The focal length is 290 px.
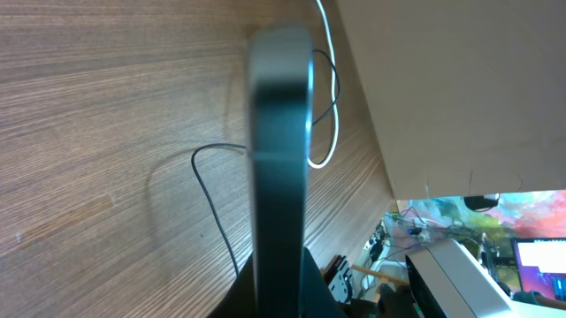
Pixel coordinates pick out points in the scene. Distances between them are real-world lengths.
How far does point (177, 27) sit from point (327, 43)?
0.442 metres

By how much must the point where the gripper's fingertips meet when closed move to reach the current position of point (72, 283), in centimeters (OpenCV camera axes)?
(-22.4, 9.8, 20.7)

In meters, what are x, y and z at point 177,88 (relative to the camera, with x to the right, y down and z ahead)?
(-0.157, -0.105, 0.421)

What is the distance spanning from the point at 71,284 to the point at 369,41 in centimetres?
83.6

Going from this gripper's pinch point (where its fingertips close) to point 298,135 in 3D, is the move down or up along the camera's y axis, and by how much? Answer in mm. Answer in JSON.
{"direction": "up", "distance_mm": 38}

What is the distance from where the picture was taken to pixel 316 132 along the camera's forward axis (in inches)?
26.18

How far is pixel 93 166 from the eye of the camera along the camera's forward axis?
33.0cm

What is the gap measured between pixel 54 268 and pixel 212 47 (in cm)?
37.3

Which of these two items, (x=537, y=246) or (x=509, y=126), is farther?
(x=537, y=246)

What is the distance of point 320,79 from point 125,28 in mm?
452

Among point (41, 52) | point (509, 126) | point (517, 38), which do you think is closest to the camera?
point (41, 52)

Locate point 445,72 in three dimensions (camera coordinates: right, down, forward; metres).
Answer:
(0.414, -0.223, 0.728)

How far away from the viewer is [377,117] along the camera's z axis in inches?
34.72

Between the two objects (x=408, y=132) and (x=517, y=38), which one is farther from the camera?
(x=408, y=132)

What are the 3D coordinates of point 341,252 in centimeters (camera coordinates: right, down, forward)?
(13.9, 22.0, 68.2)

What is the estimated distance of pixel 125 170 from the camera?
0.355 m

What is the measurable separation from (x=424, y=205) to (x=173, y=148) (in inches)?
89.87

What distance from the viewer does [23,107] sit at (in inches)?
11.46

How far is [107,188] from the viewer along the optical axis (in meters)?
0.338

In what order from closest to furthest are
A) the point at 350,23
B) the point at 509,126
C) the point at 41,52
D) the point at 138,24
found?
1. the point at 41,52
2. the point at 138,24
3. the point at 509,126
4. the point at 350,23

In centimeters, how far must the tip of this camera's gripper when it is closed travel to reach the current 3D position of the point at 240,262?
40.1

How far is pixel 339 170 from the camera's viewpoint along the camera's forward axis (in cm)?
72.0

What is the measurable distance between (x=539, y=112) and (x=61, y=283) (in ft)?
3.028

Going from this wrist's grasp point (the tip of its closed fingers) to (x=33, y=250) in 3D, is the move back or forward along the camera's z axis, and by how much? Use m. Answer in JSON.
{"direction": "forward", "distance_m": 0.188}

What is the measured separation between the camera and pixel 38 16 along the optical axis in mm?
310

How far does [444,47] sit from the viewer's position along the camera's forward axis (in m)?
0.707

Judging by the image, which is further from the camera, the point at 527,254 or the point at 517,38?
the point at 527,254
